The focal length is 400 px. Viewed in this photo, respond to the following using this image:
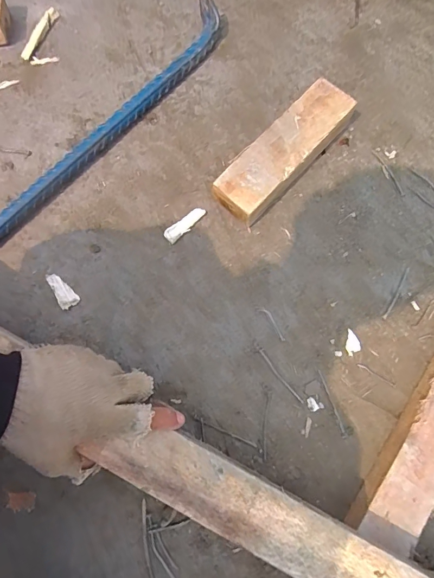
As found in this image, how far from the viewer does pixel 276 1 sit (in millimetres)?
590

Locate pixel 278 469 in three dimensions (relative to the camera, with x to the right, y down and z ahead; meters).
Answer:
(0.069, 0.204, 0.447)

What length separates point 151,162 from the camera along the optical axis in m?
0.536

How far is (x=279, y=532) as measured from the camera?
1.176ft

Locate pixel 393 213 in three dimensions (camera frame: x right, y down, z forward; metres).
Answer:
(0.231, -0.099, 0.518)

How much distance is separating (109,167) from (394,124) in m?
0.396

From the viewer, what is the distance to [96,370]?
14.26 inches

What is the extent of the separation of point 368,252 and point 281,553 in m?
0.348

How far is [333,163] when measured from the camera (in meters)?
0.531

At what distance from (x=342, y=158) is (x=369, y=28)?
0.740 ft

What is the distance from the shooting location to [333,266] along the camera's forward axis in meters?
0.500

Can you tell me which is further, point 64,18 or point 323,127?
point 64,18

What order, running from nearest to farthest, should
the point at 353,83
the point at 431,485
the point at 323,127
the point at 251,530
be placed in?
the point at 251,530, the point at 431,485, the point at 323,127, the point at 353,83

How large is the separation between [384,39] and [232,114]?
26.1 centimetres

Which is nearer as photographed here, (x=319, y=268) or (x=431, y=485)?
(x=431, y=485)

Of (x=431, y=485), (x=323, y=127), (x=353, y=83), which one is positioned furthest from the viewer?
(x=353, y=83)

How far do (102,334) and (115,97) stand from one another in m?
0.332

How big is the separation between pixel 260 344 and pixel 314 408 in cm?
9.6

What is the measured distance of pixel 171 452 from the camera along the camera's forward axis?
368 mm

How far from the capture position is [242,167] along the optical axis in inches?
18.71

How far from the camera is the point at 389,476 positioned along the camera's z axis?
40.9 centimetres

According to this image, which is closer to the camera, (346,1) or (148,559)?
(148,559)

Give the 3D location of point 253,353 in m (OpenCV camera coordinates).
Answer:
(0.043, 0.078, 0.477)
